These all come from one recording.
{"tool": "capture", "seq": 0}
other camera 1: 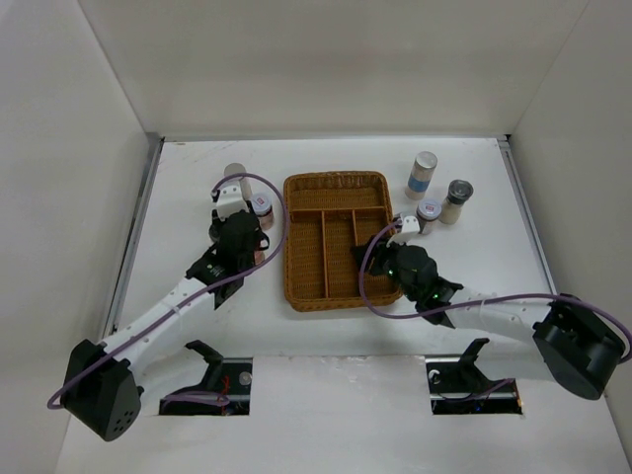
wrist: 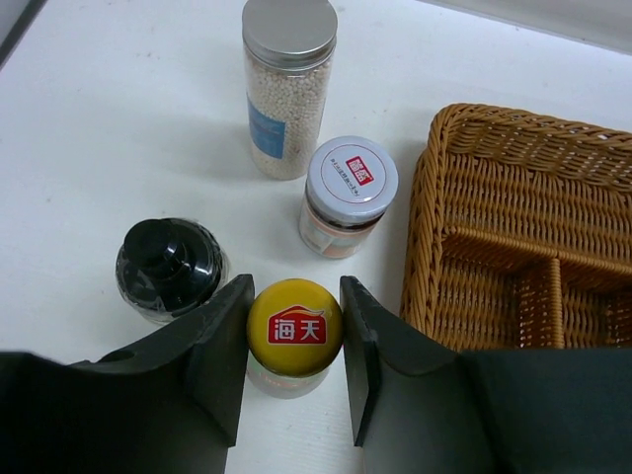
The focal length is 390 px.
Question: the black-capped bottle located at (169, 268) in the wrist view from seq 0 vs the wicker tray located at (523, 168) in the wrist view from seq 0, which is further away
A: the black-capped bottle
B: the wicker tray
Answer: B

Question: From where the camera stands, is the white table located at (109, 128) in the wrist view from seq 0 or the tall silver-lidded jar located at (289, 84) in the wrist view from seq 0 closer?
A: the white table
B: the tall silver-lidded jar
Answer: B

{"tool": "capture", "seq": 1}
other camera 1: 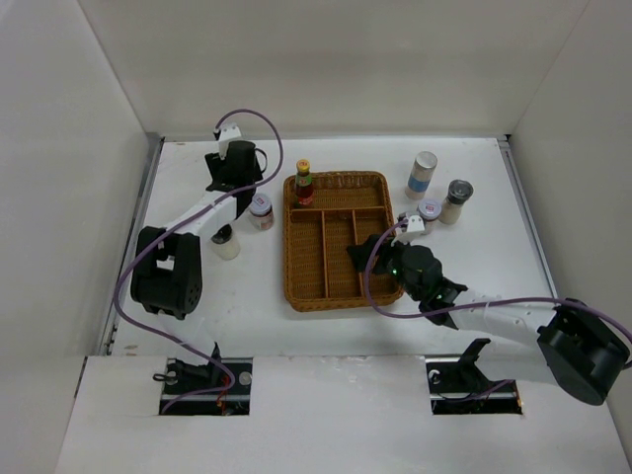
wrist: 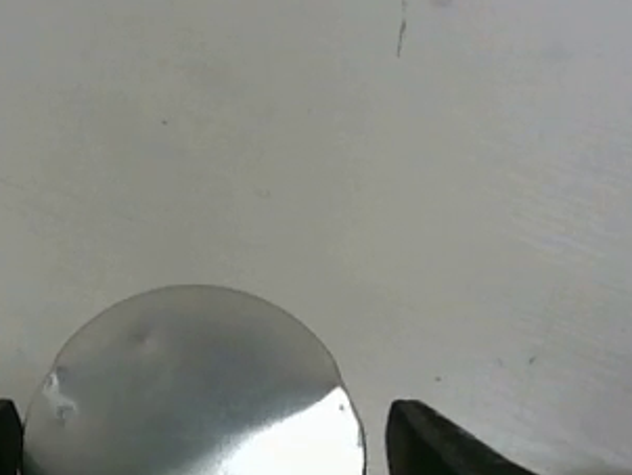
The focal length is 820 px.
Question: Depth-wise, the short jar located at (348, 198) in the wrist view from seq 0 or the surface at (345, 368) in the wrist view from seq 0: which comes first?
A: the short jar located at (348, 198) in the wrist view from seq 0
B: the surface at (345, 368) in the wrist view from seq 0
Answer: B

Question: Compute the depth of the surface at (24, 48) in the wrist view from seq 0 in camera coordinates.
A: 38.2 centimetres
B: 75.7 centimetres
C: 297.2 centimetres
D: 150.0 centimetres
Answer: A

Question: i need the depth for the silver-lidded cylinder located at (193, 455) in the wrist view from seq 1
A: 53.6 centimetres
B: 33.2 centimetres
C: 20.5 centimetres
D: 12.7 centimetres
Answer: D

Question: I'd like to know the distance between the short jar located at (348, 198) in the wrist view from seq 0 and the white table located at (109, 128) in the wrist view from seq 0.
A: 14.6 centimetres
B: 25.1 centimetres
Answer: B

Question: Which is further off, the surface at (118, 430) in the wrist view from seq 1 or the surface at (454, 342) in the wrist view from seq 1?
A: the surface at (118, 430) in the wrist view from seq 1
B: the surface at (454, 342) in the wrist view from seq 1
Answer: B

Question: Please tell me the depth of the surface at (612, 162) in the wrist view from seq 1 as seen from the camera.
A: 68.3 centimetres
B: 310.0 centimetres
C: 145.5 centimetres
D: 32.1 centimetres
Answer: D

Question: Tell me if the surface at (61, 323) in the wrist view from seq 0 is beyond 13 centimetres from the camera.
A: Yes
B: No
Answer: A

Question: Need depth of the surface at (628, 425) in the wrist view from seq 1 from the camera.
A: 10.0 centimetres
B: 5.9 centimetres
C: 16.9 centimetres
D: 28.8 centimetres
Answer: D

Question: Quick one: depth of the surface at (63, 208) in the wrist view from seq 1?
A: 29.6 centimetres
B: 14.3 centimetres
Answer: A

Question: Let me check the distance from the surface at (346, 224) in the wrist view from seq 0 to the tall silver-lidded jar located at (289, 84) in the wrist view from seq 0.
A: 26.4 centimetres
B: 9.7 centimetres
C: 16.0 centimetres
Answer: B

